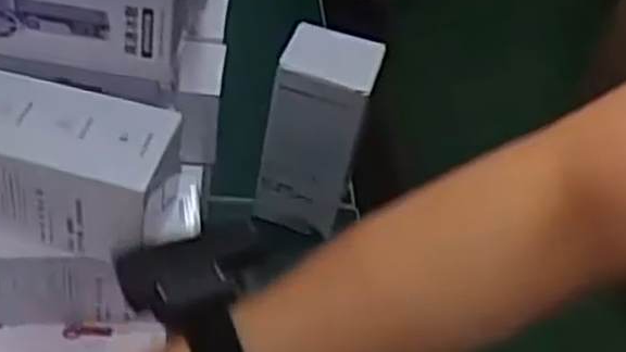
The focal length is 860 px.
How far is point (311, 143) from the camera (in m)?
0.681
